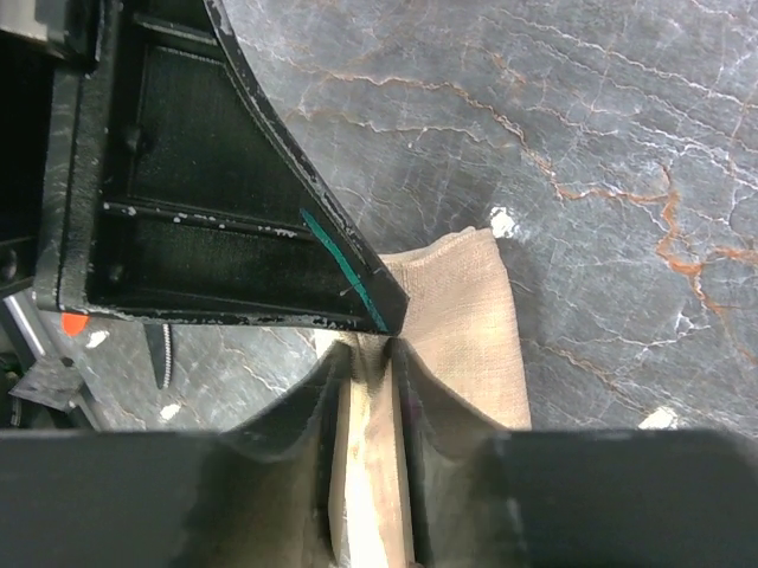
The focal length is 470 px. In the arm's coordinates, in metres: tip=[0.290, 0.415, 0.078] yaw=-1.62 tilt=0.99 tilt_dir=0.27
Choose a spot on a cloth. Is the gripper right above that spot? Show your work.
Cloth: pixel (458, 328)
Where the gripper would land: (384, 347)
Offset right in the image ≈ 0.017 m
Offset up in the image ≈ 0.006 m
Image right, in the arm's axes = (cos(yaw), sin(yaw)) = (cos(-1.62), sin(-1.62)) = (-0.049, -0.999)
Image up, in the arm's axes = (-sin(yaw), cos(yaw)) = (0.999, -0.049)
Move = offset right × image right + offset up × image up = 0.017 × (-0.049, -0.999) + 0.006 × (0.999, -0.049) = (0.005, -0.017) m
Target = tip + move = (0.290, 0.415) + (0.005, -0.017) = (0.295, 0.398) m
Distance to move = √(0.005² + (-0.017)²) = 0.018 m
Lined up (within 0.02 m)? 0.018 < 0.02, so yes
